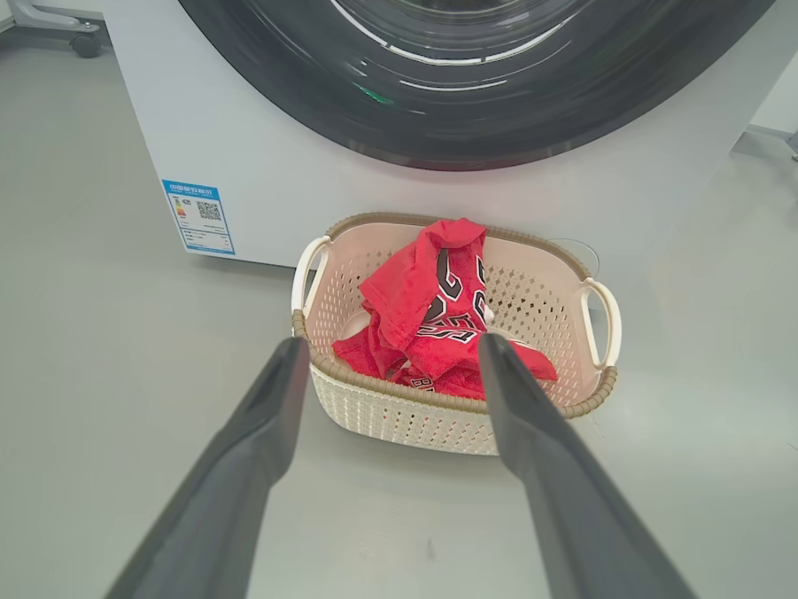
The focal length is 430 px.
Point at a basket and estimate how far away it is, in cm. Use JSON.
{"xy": [538, 283], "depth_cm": 45.3}
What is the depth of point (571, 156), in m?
0.41
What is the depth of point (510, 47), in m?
0.34
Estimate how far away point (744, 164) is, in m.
0.97
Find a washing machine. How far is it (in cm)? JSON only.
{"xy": [518, 95], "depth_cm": 34.4}
